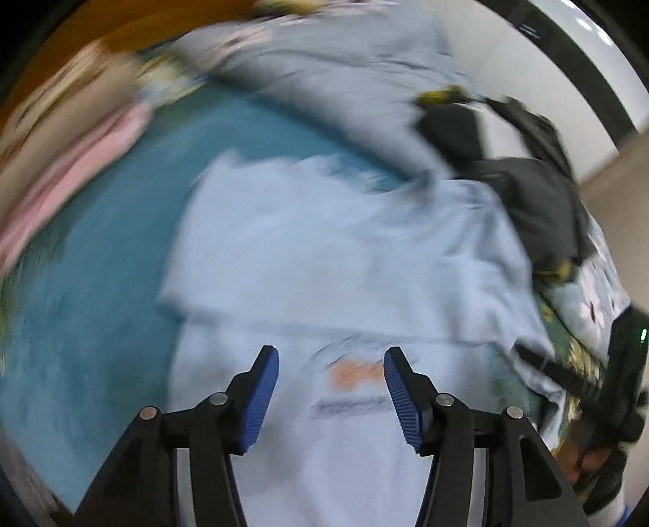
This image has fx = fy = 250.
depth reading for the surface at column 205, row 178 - 23 centimetres
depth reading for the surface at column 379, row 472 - 17 centimetres
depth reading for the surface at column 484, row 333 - 25 centimetres
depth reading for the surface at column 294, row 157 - 27 centimetres
